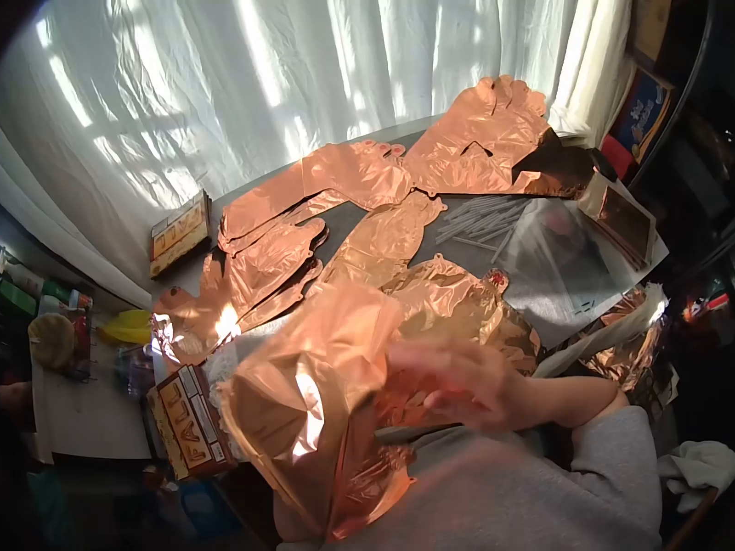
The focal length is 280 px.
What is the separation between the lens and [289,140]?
23.46 inches

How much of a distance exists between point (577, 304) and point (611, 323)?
1.238 ft

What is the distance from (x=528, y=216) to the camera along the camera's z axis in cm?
46.0

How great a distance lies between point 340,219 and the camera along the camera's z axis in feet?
1.714

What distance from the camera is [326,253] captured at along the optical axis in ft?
1.634

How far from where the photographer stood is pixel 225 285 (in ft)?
1.672

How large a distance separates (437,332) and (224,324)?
38.1 centimetres

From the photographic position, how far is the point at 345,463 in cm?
20.1

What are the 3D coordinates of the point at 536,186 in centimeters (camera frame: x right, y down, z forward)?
(34.5, -18.3, 48.1)

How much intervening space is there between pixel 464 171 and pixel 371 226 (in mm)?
227

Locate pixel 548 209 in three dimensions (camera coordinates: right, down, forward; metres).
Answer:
(0.356, -0.130, 0.461)

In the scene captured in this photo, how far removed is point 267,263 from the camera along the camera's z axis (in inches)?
19.75

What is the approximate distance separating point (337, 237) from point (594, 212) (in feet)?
1.732

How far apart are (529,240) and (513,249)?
0.126ft

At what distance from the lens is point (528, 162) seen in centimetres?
50.1

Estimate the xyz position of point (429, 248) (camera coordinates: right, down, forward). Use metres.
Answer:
(0.104, -0.046, 0.467)

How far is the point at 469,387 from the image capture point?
195mm
